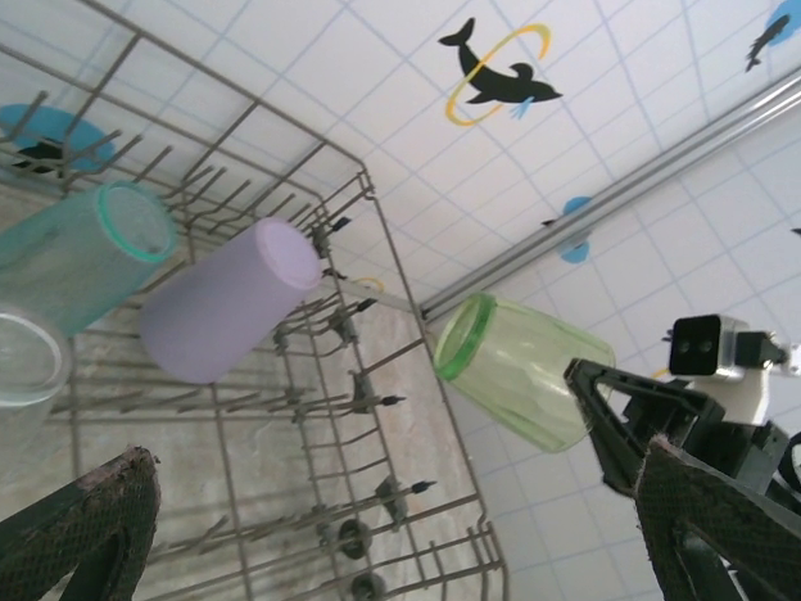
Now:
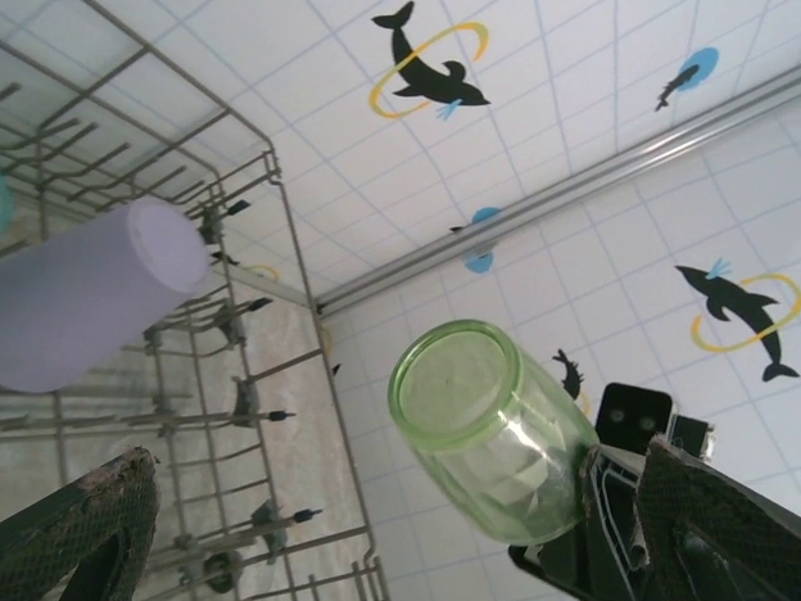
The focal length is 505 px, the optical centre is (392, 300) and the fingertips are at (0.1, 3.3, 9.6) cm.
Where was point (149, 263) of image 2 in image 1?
[274, 267]
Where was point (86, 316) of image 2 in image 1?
[231, 314]
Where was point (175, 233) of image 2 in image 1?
[292, 242]
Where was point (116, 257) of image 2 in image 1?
[248, 265]
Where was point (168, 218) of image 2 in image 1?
[286, 232]
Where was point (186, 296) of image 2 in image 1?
[303, 293]
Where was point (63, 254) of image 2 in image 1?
[212, 268]
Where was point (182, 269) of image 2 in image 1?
[300, 270]
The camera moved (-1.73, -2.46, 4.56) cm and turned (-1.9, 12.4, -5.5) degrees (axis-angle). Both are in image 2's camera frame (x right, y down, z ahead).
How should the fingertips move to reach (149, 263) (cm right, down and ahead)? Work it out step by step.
Same point in image 1: (274, 267)
Lens distortion: small
With the camera's turn undone = (274, 267) rotated by (1.9, -12.4, 5.5) degrees = (155, 229)
Disparity in y = 229 - 263 = -34 px
Pixels from centre = 229 - 300 = -71 px
Depth = (focal length * move down - pixels from centre * move ahead) / disparity = (505 * (-2.46) - (-71) * 4.56) / (-34) = (-1242.3 - (-323.76)) / (-34) = -918.54 / (-34) = 27.0 cm
Right of the camera ≈ -13.1 cm
Down from the camera ≈ -2.0 cm
Offset = (right, down, depth) - fingertips = (-13.1, -2.0, 27.0) - (0.1, 3.3, 9.6) = (-13.2, -5.3, 17.4) cm
Between the fingers? no
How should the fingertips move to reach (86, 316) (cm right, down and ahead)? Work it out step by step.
Same point in image 1: (231, 314)
Lens distortion: small
With the camera's turn undone = (231, 314) rotated by (1.9, -12.4, 5.5) degrees = (100, 275)
Disparity in y = 275 - 316 = -41 px
Pixels from centre = 275 - 300 = -25 px
Depth = (focal length * move down - pixels from centre * move ahead) / disparity = (505 * (-2.46) - (-25) * 4.56) / (-41) = (-1242.3 - (-114)) / (-41) = -1128.3 / (-41) = 27.5 cm
Right of the camera ≈ -16.8 cm
Down from the camera ≈ 0.9 cm
Offset = (right, down, depth) - fingertips = (-16.8, 0.9, 27.5) - (0.1, 3.3, 9.6) = (-16.9, -2.4, 17.9) cm
Between the fingers? no
